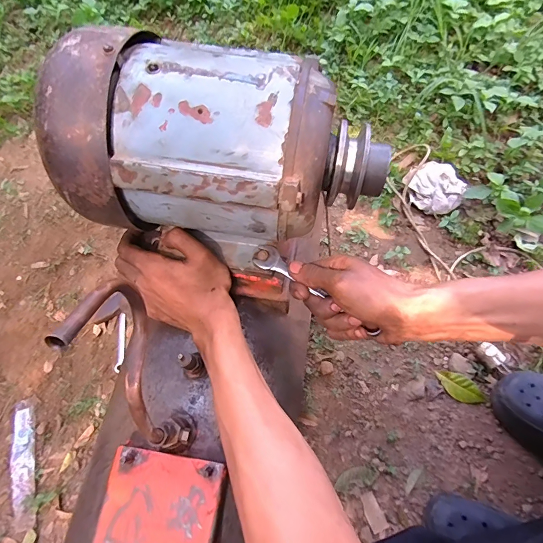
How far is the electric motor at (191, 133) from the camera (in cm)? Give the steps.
Edges: (35, 117), (387, 176)
Actual span ≈ 31.6 cm
Apparent span = √((387 − 35)² + (176 − 117)²) = 357 px
Focal length ≈ 360 px
Distance from the camera = focal length × actual span ÷ apparent span = 360 × 31.6 ÷ 357 = 31.9 cm
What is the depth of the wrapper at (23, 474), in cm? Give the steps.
Edges: (22, 400), (21, 531)
Actual span ≈ 22.5 cm
Apparent span = √((22 − 21)² + (531 − 400)²) = 131 px
Distance from the camera = focal length × actual span ÷ apparent span = 360 × 22.5 ÷ 131 = 61.8 cm
